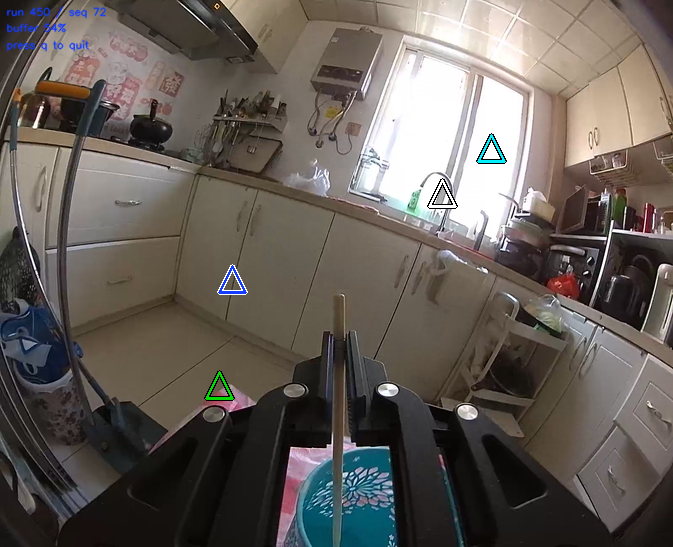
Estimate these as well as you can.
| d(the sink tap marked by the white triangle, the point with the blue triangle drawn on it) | 1.32 m |
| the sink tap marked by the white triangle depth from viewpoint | 1.49 m |
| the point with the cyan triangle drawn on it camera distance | 1.40 m |
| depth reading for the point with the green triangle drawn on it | 0.88 m |
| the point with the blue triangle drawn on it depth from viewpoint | 1.18 m |
